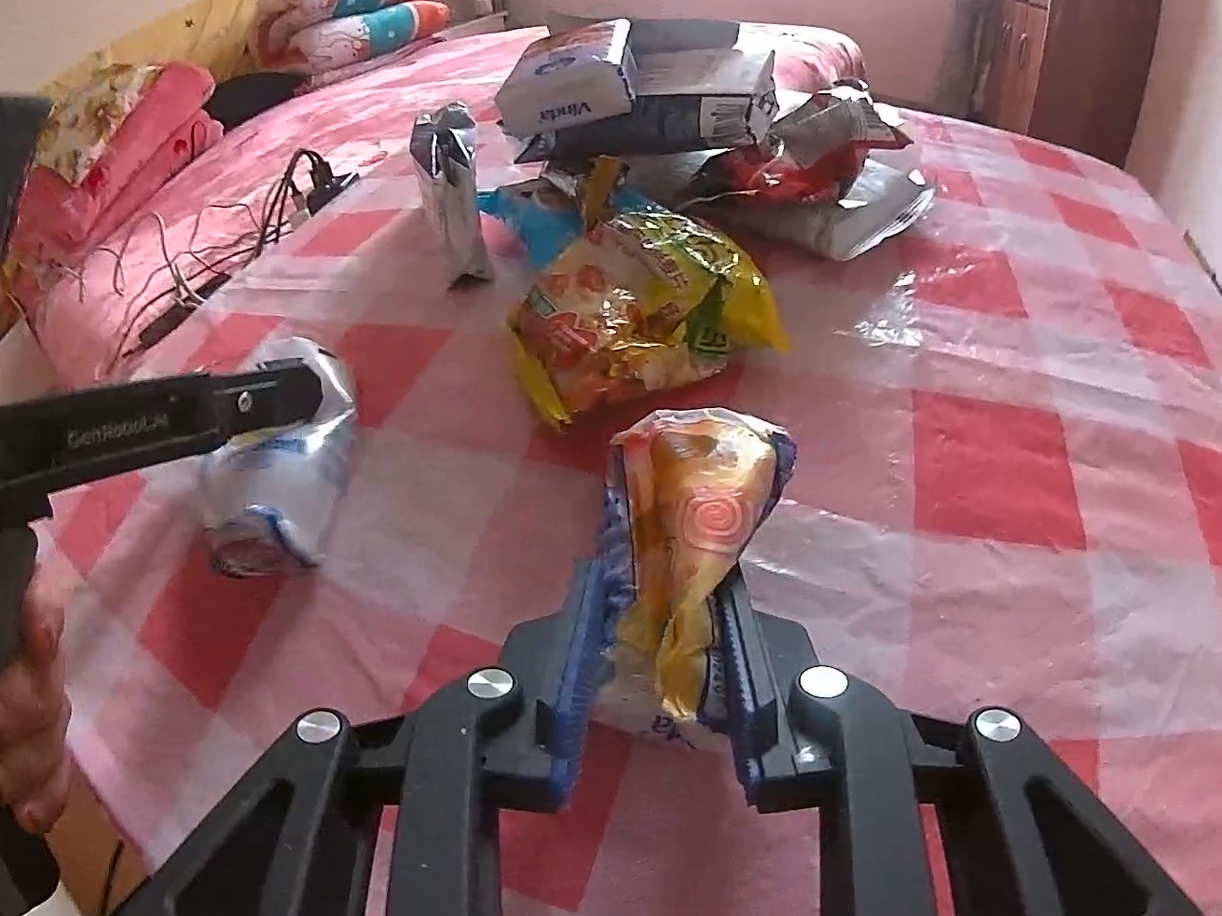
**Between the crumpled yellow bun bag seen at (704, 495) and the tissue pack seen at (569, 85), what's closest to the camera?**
The crumpled yellow bun bag.

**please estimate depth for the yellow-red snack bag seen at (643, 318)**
17.0 cm.

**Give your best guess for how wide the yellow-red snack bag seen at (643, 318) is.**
8.3 cm.

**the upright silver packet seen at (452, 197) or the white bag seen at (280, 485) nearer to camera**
The white bag.

